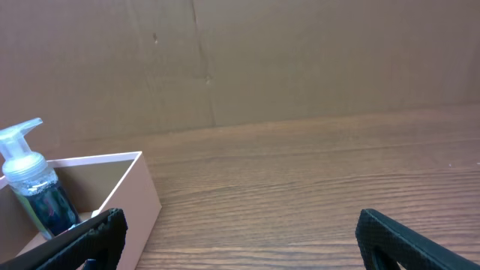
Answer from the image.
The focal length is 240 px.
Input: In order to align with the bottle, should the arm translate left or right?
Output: left
